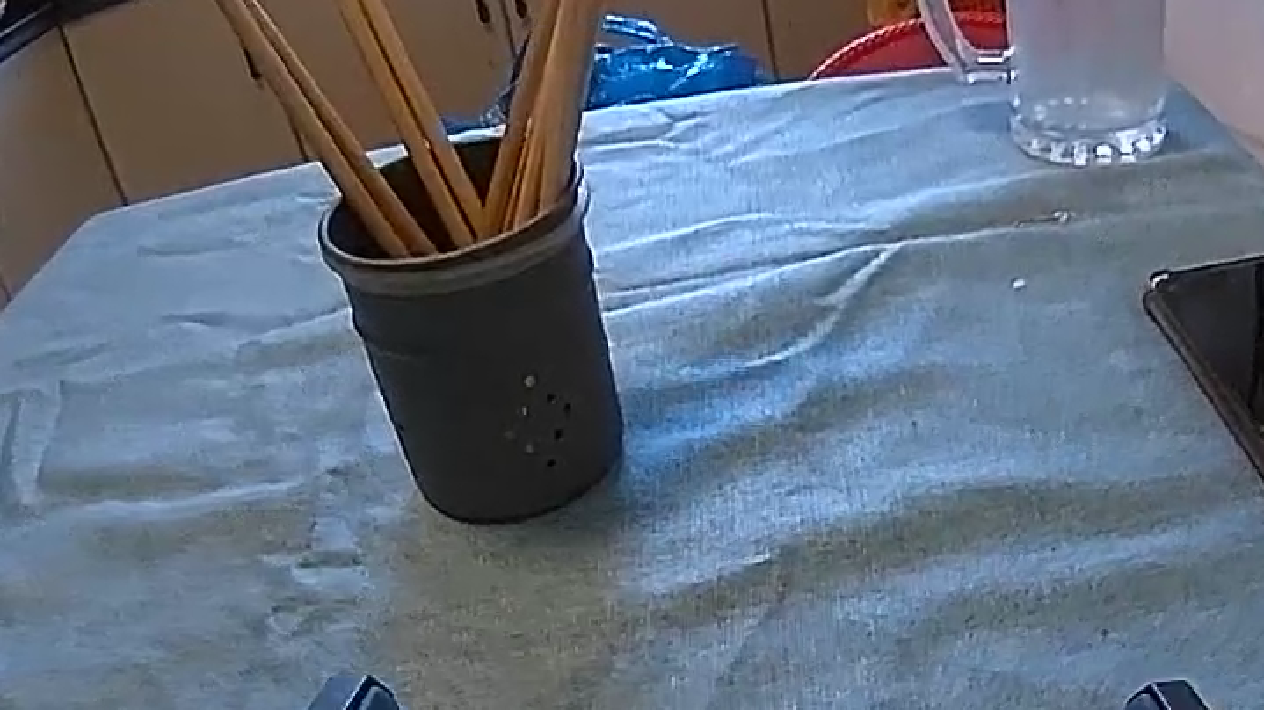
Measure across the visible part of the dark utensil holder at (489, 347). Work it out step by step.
Real span ≈ 7.3 cm
Edge pixels: (372, 370), (606, 329)
Span in the image = √((606 − 372)² + (370 − 329)²) = 238 px
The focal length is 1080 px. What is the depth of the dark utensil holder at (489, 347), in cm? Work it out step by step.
Distance from the camera = focal length × real span / span in the image = 1080 × 7.3 / 238 = 33.1 cm
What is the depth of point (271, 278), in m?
0.52
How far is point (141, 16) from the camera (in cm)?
138.9
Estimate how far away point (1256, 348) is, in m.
0.35
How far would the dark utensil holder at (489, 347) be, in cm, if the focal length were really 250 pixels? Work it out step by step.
Distance from the camera = focal length × real span / span in the image = 250 × 7.3 / 238 = 7.7 cm
